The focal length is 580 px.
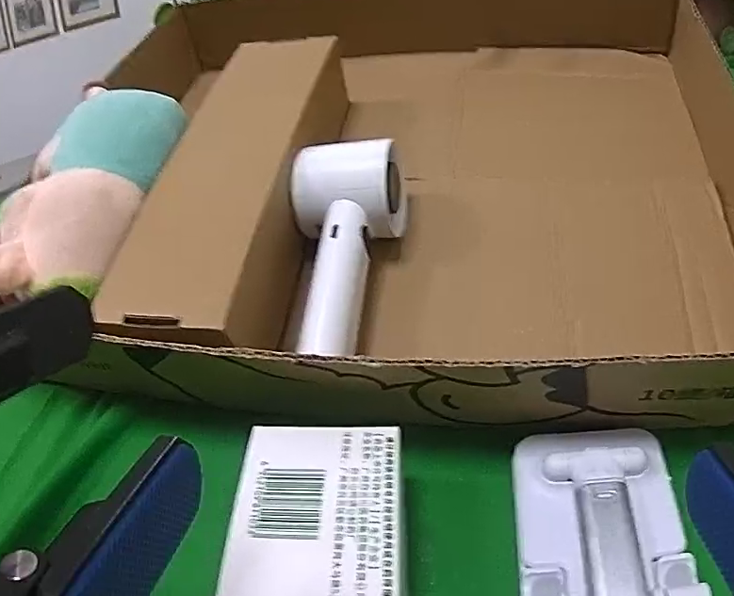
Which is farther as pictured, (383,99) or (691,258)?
(383,99)

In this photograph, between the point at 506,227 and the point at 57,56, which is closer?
the point at 506,227

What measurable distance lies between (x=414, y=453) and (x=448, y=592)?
73mm

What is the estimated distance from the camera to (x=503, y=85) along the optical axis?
1.403ft

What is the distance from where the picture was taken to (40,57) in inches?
59.89

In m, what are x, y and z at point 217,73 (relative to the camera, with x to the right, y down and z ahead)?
(-0.151, -0.215, 0.522)

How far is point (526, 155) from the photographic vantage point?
1.228 feet

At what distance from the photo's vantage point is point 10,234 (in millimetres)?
284

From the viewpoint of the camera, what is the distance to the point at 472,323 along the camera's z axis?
11.84 inches

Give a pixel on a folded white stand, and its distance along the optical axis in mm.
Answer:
[602, 547], 183 mm

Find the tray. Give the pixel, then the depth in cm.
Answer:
(626, 396), 21.8 cm

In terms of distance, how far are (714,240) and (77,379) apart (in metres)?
0.39

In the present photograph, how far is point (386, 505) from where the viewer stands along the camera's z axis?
19.9 cm

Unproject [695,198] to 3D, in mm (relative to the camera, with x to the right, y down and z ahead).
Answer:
(210, -63, 324)

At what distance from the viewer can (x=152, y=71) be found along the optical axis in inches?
17.89

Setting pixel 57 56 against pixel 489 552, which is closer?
pixel 489 552

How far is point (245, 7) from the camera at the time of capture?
47.3 cm

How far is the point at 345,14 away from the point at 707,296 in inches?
14.75

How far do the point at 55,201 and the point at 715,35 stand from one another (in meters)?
1.10
